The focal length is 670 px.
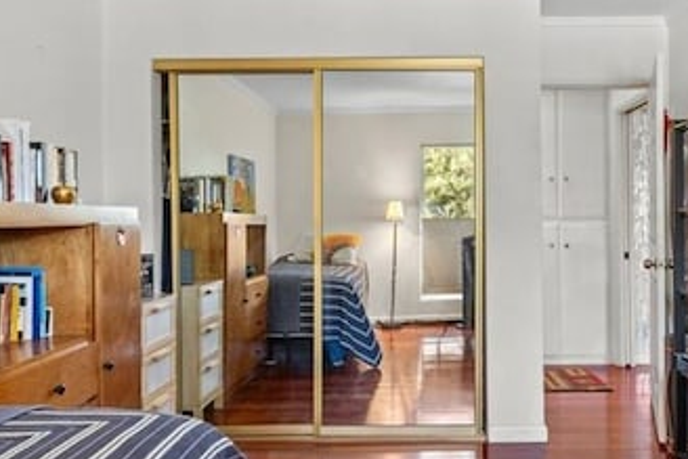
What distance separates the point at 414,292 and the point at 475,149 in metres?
0.96

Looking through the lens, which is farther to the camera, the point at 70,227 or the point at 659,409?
the point at 659,409

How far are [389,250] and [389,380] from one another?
0.79 m

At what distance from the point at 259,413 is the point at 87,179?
5.30 feet

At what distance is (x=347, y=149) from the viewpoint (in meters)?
3.98

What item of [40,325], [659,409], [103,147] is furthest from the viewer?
[103,147]

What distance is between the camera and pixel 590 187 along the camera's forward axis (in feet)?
17.5

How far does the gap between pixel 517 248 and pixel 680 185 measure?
932 millimetres

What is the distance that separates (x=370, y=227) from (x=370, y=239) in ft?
0.25

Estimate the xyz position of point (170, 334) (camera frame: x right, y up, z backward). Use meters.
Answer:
(-0.89, -0.55, -3.74)

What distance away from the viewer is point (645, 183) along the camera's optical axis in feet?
16.6

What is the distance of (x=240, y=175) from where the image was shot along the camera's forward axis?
13.3 ft

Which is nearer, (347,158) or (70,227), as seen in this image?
(70,227)

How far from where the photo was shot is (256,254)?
4080 mm

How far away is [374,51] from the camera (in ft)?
12.4

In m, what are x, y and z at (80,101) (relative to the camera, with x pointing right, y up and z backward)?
(-1.35, 0.67, -3.79)

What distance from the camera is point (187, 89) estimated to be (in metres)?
4.04

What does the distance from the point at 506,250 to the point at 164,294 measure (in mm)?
1960

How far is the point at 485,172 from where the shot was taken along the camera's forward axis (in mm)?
3684

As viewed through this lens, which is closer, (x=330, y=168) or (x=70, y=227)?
(x=70, y=227)

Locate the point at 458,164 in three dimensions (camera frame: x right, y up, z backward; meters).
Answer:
(0.67, 0.38, -3.86)

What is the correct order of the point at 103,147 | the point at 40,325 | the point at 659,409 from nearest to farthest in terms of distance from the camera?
1. the point at 40,325
2. the point at 659,409
3. the point at 103,147

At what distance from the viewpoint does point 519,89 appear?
3.66 meters
